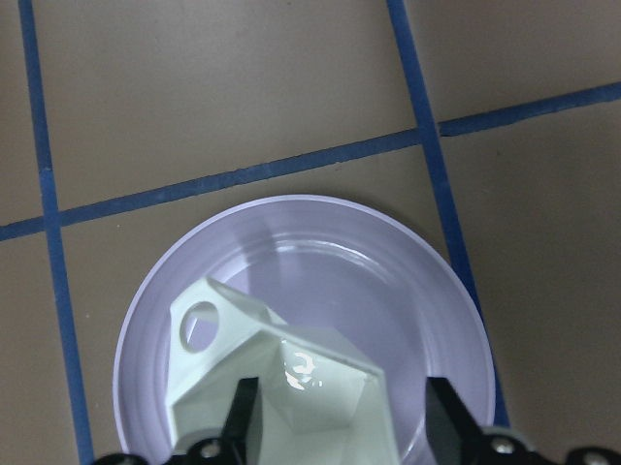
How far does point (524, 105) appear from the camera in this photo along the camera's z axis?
258 millimetres

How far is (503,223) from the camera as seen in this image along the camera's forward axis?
25.3 cm

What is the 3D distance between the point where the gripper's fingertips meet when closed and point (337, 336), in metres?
0.09

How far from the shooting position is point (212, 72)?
11.04 inches

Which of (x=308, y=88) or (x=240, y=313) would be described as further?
(x=308, y=88)

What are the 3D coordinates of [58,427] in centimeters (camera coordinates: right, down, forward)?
(-15.4, 11.7, 27.1)

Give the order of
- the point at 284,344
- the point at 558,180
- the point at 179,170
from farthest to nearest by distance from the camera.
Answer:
the point at 179,170
the point at 558,180
the point at 284,344

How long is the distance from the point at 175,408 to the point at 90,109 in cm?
21.2

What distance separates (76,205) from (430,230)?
0.714ft

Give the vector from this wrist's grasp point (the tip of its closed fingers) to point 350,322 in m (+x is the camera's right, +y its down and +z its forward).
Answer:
(0.009, -0.008, 0.092)

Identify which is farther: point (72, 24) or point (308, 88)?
point (72, 24)

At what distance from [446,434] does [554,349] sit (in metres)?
0.15

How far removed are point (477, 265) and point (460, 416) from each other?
0.459 ft

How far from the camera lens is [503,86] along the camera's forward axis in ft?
0.85

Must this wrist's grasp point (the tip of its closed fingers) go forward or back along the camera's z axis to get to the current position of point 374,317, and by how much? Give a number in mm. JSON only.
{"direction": "forward", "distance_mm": 90}

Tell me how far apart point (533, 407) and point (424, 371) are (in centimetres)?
6.2

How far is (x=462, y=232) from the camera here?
254mm

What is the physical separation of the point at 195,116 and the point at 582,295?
0.25m

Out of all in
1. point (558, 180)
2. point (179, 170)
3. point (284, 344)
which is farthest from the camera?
point (179, 170)

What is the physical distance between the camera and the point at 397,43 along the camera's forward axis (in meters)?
0.27

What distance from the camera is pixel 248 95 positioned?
0.28 meters

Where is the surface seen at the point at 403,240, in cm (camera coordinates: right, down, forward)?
(4.8, 0.3, 24.1)

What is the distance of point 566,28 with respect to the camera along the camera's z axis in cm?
25.9

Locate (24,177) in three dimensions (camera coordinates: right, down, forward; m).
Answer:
(-0.185, -0.036, 0.288)

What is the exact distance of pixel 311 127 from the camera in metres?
0.27

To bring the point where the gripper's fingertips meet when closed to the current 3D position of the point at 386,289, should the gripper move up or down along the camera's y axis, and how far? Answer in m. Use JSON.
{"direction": "up", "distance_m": 0.027}

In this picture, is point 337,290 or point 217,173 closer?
point 337,290
